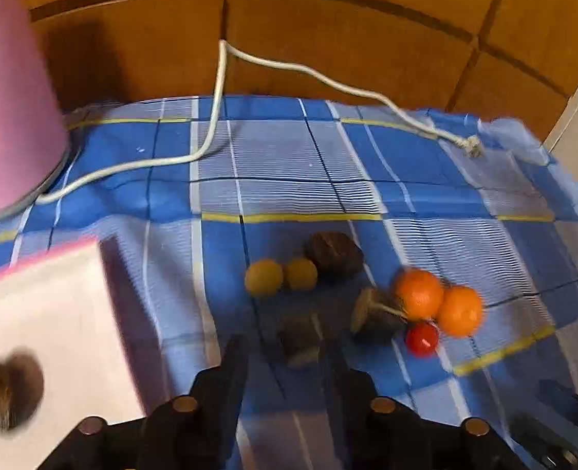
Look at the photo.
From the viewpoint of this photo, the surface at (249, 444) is 14.9 cm away.
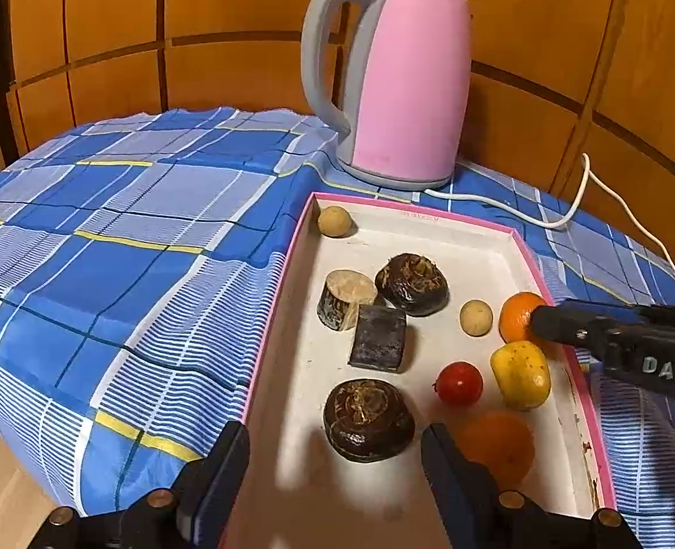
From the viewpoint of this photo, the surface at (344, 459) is 15.7 cm away.
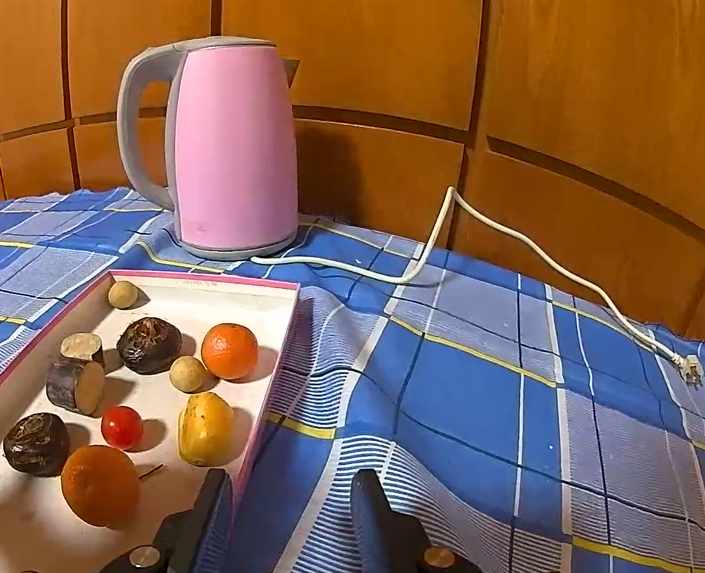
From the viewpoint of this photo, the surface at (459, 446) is 24.9 cm away.
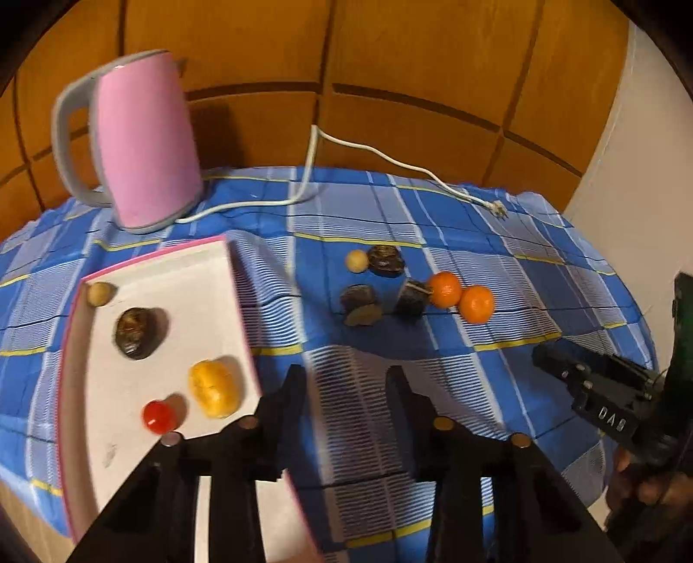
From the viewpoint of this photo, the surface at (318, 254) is 29.3 cm away.
